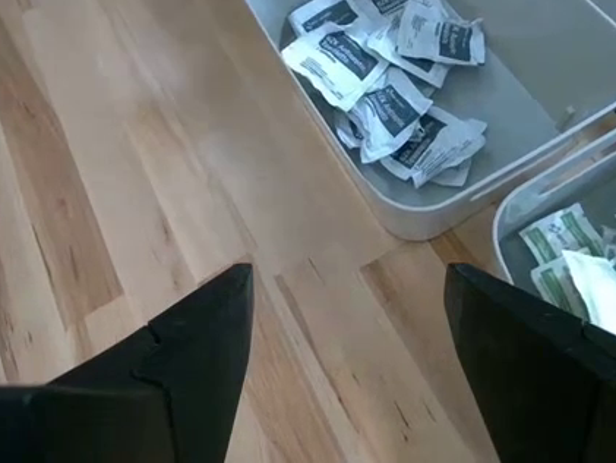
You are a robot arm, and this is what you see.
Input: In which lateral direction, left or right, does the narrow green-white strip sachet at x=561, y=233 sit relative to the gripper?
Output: Right
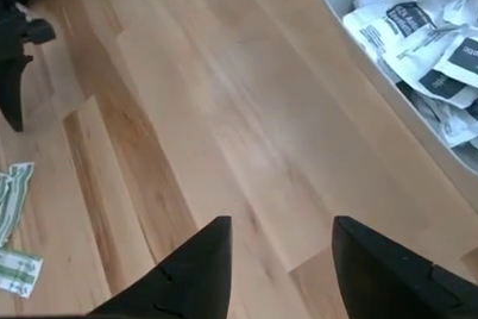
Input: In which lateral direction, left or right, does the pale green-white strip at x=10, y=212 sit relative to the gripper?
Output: Left
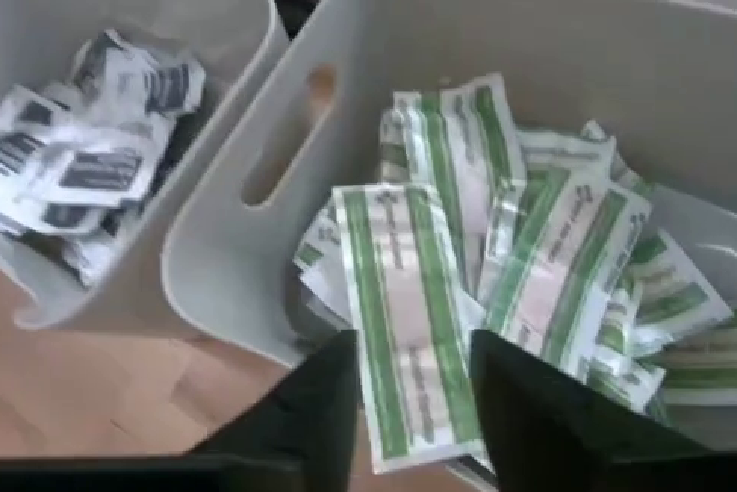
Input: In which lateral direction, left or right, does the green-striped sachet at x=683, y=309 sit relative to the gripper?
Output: Right
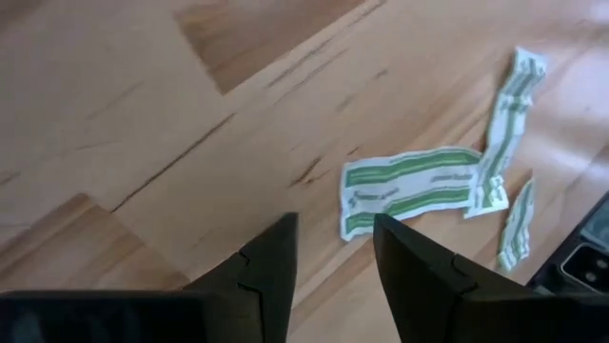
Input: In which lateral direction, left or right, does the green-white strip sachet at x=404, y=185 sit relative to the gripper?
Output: Right
